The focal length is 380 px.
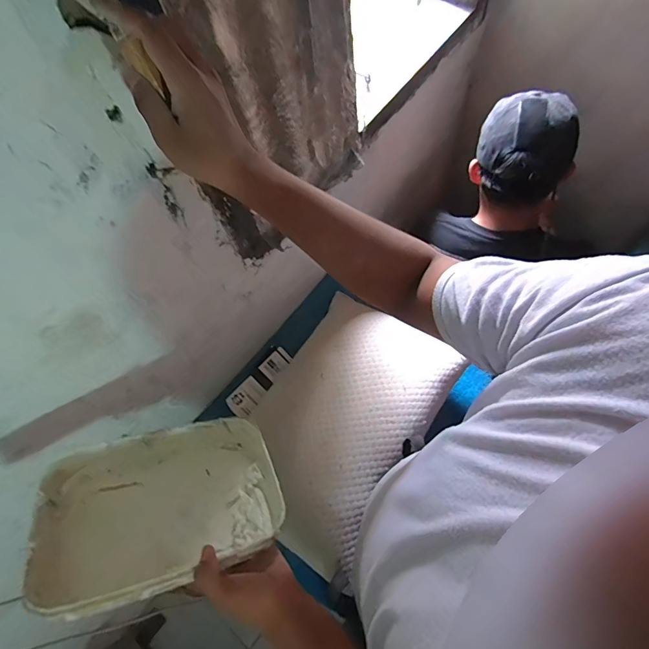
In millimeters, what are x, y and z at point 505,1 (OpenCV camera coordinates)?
(544, -969, 1133)

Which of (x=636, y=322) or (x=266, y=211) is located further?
(x=266, y=211)

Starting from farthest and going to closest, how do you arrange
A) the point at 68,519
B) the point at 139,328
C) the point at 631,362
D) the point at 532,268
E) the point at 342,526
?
1. the point at 342,526
2. the point at 139,328
3. the point at 68,519
4. the point at 532,268
5. the point at 631,362

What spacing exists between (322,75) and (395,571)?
0.647 m

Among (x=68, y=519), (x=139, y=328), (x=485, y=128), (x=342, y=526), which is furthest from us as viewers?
(x=485, y=128)

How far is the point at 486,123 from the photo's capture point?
76.3 centimetres

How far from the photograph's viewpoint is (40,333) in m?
0.462

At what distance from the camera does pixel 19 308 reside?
431mm

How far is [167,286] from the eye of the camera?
1.937 ft

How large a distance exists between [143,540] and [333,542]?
31.7 cm

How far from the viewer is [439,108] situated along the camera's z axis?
1.147 m

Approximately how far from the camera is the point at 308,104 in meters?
0.597

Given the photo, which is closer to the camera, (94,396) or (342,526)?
(94,396)

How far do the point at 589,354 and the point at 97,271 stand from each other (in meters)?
0.522

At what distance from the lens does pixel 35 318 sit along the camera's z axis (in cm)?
45.0

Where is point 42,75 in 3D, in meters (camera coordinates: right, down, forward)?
(-0.252, -0.222, 0.338)

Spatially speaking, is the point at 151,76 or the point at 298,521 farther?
the point at 298,521

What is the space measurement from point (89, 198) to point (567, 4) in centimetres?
126.6

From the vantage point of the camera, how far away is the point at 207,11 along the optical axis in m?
0.425

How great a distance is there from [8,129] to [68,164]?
5.7 centimetres

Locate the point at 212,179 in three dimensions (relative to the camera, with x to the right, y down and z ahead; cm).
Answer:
(-10.2, -13.1, 34.2)

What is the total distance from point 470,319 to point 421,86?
1032 mm

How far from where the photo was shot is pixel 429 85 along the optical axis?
3.542 ft
